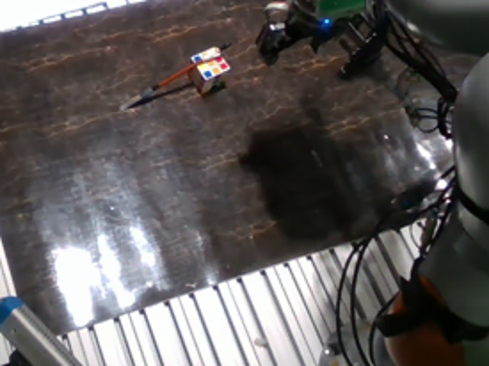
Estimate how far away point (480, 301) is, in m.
0.882
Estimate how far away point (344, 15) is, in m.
1.262
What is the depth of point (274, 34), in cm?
123.0
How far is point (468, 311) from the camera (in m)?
0.893
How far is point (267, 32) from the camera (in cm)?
124.0
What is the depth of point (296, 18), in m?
1.210
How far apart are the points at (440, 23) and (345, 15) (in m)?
0.422
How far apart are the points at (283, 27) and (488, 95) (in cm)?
55.0
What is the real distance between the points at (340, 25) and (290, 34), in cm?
8.9
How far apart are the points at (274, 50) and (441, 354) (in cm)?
54.5
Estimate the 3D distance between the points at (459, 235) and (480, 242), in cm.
3.2
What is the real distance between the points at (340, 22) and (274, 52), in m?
0.112
